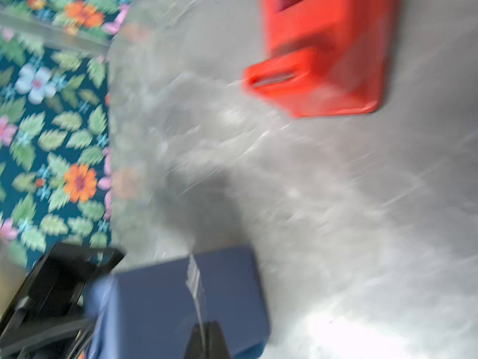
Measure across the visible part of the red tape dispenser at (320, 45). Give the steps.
Physical size ≈ 6.7 cm
Opposite edges: (267, 36), (388, 57)
Size in pixels = √((388 − 267)² + (57 − 36)²) = 123 px
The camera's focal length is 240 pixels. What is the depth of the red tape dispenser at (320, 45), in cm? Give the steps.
Depth = focal length × physical size / size in pixels = 240 × 6.7 / 123 = 13.1 cm
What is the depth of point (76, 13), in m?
0.62
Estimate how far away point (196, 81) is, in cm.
32.1
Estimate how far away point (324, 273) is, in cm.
17.8
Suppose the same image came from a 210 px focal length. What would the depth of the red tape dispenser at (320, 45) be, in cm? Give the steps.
Depth = focal length × physical size / size in pixels = 210 × 6.7 / 123 = 11.4 cm
